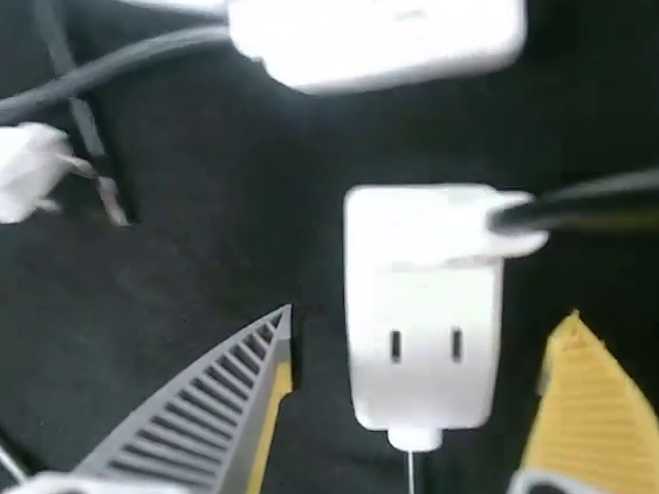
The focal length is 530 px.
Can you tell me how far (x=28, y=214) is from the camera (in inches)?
4.75

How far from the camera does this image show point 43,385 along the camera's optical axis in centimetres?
12.5

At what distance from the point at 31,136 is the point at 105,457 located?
2.84 inches

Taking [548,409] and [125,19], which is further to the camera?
[125,19]

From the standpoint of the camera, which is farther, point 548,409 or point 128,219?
point 128,219

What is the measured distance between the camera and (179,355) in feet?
0.380

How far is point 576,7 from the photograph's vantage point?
0.098 metres

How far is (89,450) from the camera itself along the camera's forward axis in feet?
0.405

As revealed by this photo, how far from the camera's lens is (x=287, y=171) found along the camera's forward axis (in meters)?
0.110

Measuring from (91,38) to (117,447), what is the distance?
0.086 m

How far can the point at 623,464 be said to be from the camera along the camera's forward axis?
0.080m

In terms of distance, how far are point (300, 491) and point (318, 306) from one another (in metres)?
0.040

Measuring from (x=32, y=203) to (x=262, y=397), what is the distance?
0.067 m

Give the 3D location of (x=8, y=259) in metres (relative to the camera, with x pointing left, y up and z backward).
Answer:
(0.074, -0.003, -0.124)

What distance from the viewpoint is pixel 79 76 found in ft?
0.384

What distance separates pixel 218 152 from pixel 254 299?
0.032m

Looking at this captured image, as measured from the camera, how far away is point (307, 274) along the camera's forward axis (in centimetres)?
11.2

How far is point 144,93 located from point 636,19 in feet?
0.319

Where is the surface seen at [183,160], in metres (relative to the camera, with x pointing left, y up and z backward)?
(0.031, 0.018, -0.113)

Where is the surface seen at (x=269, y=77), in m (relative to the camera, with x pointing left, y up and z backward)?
(0.012, 0.035, -0.109)
